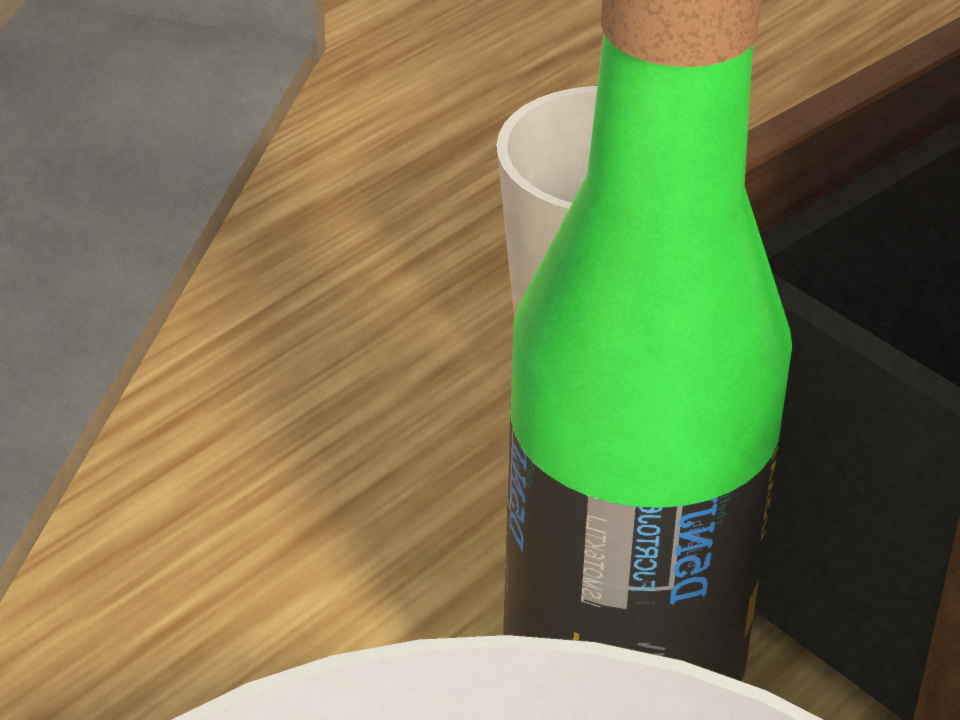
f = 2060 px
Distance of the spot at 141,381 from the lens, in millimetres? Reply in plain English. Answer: The camera sees the spot at 141,381 at a depth of 641 millimeters.
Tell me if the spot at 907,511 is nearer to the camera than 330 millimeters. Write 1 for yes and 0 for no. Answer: 0
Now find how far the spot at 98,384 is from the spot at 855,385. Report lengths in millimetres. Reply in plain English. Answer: The estimated distance from the spot at 98,384 to the spot at 855,385 is 247 millimeters.
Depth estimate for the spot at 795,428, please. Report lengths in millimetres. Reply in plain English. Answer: The range from the camera to the spot at 795,428 is 510 millimeters.
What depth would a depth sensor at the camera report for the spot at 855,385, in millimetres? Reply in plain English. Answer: Measured from the camera, the spot at 855,385 is 486 millimeters away.
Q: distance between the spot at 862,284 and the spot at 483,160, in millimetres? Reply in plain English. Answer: The distance of the spot at 862,284 from the spot at 483,160 is about 219 millimeters.
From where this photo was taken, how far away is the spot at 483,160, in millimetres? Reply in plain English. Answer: The spot at 483,160 is at a depth of 738 millimeters.
